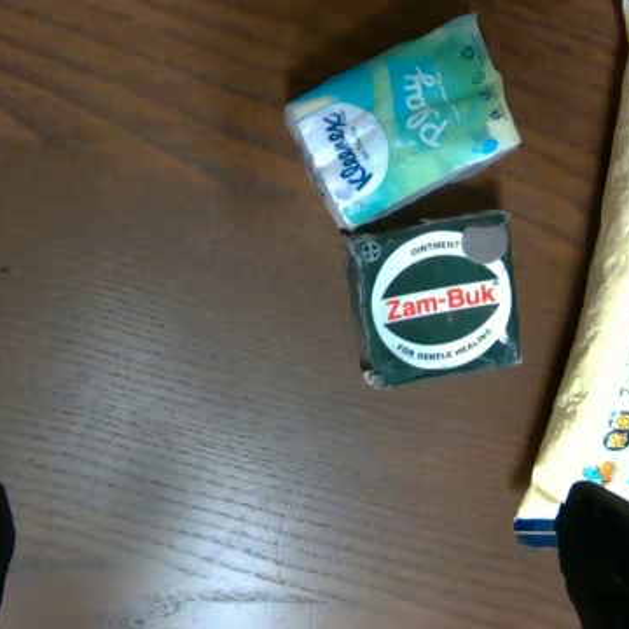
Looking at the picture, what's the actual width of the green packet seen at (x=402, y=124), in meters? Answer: 0.051
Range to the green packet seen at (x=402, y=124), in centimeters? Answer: 20.3
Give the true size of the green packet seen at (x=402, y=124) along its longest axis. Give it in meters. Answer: 0.076
